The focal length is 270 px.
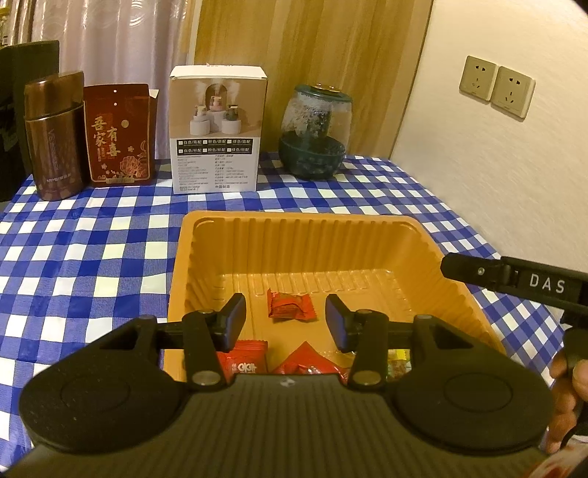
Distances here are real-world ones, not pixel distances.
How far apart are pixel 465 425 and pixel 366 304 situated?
259mm

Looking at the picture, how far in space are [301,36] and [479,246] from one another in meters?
0.517

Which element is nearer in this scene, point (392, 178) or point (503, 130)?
point (503, 130)

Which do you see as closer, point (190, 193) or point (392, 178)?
point (190, 193)

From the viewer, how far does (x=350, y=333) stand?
0.317 feet

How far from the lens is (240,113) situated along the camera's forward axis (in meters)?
0.349

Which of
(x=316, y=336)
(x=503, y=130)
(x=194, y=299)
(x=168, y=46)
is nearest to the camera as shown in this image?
(x=194, y=299)

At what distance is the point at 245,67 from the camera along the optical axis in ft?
1.164

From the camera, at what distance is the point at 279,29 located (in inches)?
15.82

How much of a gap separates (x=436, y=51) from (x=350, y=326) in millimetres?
677

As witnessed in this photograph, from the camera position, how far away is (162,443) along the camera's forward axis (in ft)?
0.120

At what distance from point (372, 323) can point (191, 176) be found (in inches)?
14.39

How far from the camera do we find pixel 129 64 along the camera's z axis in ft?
3.068

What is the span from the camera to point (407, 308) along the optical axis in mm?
289

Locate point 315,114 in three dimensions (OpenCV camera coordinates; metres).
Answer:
(0.048, -0.194, 0.421)

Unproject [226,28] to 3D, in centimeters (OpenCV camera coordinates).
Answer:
(-10.5, -35.4, 37.1)

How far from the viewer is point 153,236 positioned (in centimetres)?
31.6

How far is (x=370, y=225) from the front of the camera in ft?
0.995

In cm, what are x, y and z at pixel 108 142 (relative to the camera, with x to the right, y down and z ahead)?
(-26.8, -13.5, 33.4)

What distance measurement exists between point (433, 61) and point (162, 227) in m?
0.665

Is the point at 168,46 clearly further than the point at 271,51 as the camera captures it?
Yes

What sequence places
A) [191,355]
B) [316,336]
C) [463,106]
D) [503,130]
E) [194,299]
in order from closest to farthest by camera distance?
1. [191,355]
2. [194,299]
3. [316,336]
4. [503,130]
5. [463,106]

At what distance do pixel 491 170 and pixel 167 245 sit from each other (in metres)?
0.572
